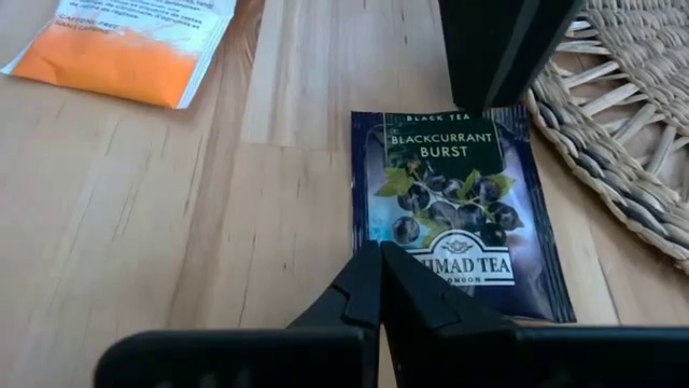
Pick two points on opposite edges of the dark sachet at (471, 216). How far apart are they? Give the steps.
Physical size ≈ 6.5 cm
Opposite edges: (353, 221), (546, 213)
Apparent size = √((546 - 353)² + (221 - 213)²) = 193 px
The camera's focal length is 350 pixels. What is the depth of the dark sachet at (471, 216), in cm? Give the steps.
Depth = focal length × physical size / apparent size = 350 × 6.5 / 193 = 11.8 cm
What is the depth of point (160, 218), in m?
0.100
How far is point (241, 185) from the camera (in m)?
0.107
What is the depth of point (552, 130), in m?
0.126
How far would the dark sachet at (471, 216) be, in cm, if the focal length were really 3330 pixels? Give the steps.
Depth = focal length × physical size / apparent size = 3330 × 6.5 / 193 = 112.2 cm
